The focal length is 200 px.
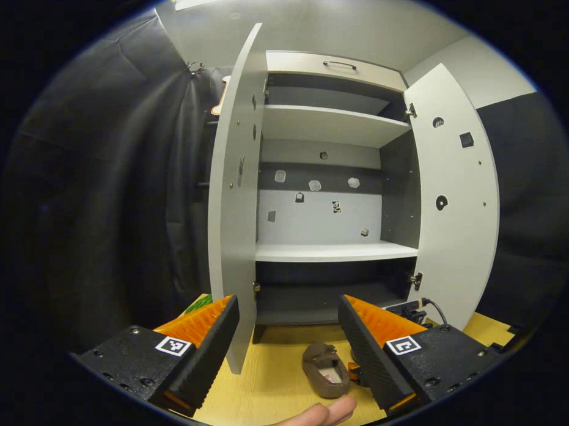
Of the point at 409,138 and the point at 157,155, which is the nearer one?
the point at 409,138

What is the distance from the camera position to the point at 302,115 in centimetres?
49.5

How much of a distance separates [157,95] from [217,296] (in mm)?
806

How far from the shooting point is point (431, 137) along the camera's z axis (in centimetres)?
37.1

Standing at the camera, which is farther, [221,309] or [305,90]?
[305,90]

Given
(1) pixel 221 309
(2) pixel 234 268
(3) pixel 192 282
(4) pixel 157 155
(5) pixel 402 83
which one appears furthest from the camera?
(3) pixel 192 282

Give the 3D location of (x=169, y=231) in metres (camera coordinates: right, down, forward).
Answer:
(-0.460, 0.081, 0.684)

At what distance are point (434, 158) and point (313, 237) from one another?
1.664 feet

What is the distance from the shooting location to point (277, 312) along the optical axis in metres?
0.472

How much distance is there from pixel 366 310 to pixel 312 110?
53.6cm

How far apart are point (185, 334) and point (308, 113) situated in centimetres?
58.0

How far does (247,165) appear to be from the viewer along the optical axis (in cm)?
31.5

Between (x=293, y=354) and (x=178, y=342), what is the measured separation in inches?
19.77

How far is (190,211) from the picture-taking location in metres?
0.757

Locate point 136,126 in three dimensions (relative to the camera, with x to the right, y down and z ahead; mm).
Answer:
(-482, -319, 437)

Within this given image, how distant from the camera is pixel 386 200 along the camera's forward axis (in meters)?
0.670

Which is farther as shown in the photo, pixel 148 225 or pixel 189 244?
pixel 189 244

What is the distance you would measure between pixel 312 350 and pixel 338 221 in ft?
1.685

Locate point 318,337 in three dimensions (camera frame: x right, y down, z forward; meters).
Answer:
(0.104, 0.437, 0.484)

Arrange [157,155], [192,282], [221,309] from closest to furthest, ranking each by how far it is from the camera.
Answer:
[221,309] < [157,155] < [192,282]

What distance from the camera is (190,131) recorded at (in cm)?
74.1

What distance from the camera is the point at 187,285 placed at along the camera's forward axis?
2.342ft

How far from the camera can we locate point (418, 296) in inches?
15.93
